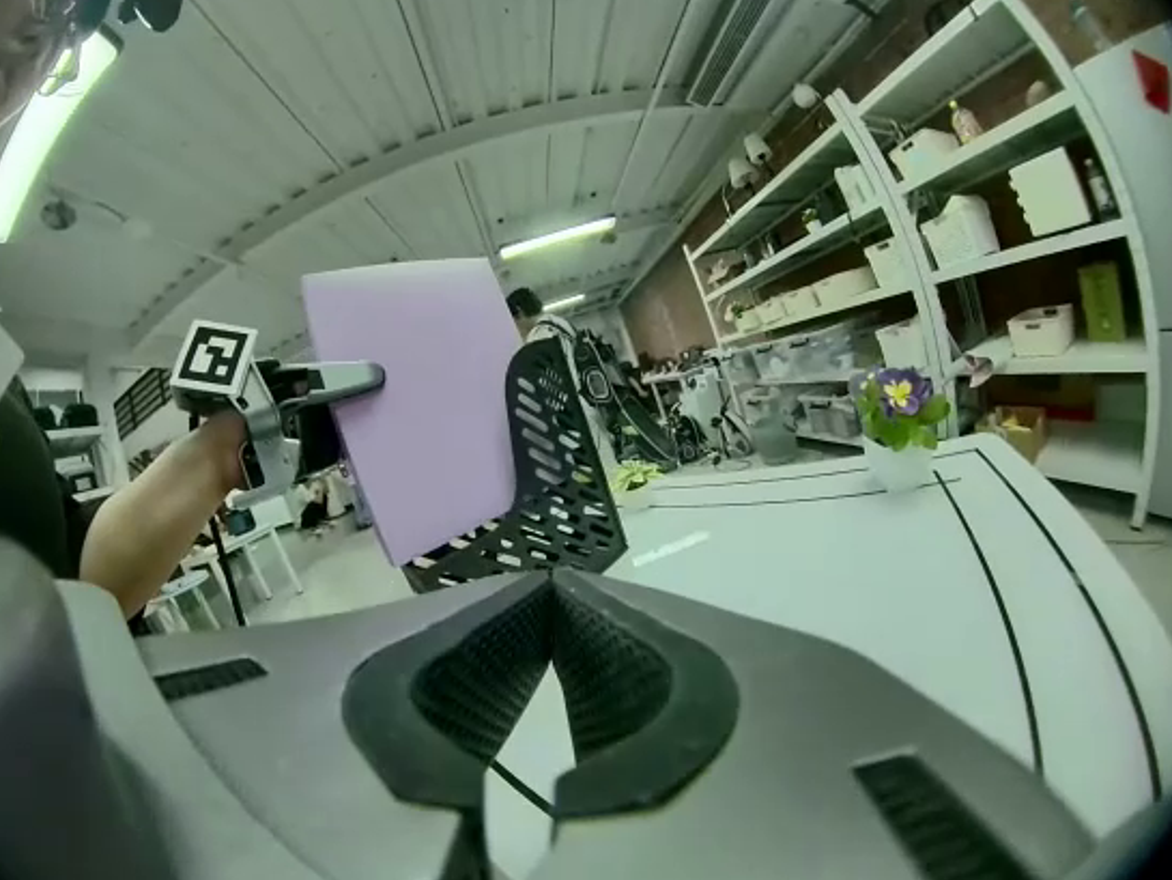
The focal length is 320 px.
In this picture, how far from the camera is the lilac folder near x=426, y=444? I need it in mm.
That's 328 mm.

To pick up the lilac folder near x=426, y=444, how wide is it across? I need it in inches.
Just about 7.7 in.

